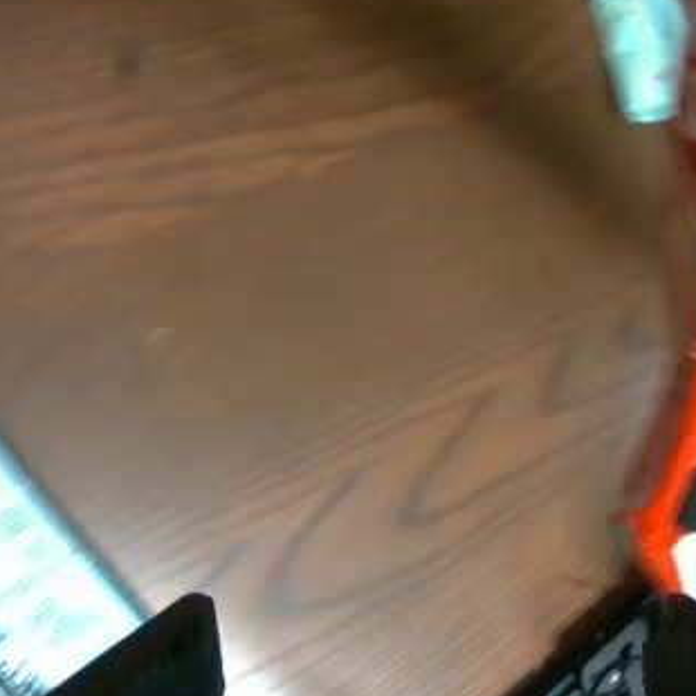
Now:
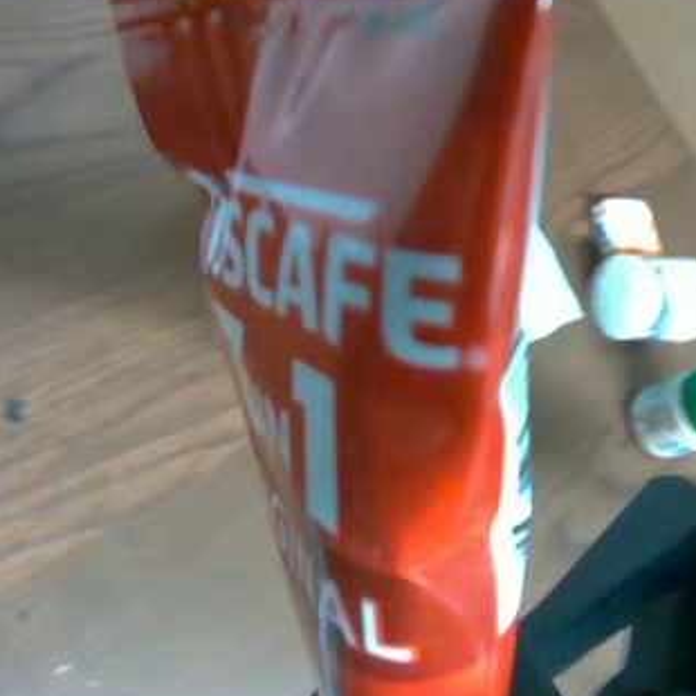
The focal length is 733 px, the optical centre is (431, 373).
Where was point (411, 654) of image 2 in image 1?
moved
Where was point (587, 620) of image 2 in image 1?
moved
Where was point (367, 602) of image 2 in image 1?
moved
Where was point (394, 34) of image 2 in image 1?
out of view
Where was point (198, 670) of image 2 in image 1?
[279, 364]
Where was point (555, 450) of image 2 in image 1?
[639, 241]
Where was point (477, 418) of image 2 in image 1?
moved
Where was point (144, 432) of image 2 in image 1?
[253, 121]
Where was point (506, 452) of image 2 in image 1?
moved
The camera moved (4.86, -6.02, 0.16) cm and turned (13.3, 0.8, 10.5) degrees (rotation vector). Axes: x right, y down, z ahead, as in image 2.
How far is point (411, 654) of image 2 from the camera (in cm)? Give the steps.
Match in image 1: it moved, so can't triangulate
Estimated depth ≈ 6.0 cm
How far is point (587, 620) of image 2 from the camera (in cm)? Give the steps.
Match in image 1: it moved, so can't triangulate
Estimated depth ≈ 12.9 cm
